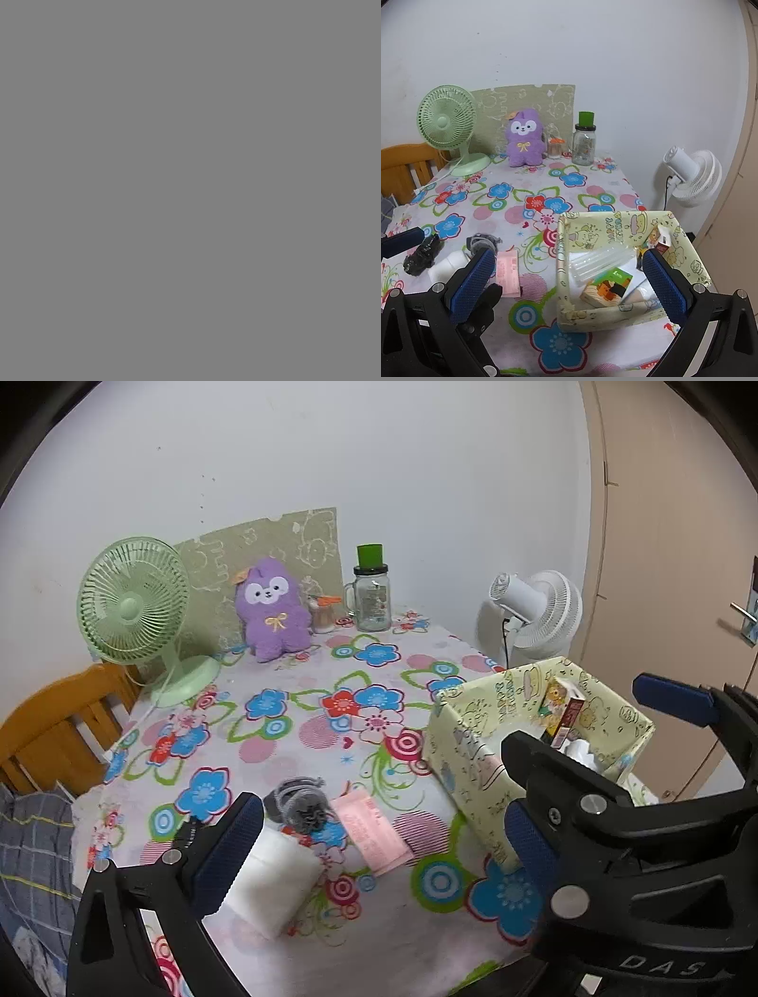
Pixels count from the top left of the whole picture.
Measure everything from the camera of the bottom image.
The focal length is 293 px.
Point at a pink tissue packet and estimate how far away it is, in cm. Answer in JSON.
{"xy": [373, 829], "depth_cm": 25.4}
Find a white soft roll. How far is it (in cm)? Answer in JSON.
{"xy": [275, 879], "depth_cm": 20.3}
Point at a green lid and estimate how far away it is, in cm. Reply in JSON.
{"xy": [369, 556], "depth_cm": 52.6}
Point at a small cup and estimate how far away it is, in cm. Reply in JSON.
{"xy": [322, 613], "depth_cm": 60.4}
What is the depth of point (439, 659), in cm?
50.9
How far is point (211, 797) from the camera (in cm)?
29.5
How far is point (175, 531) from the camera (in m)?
0.417
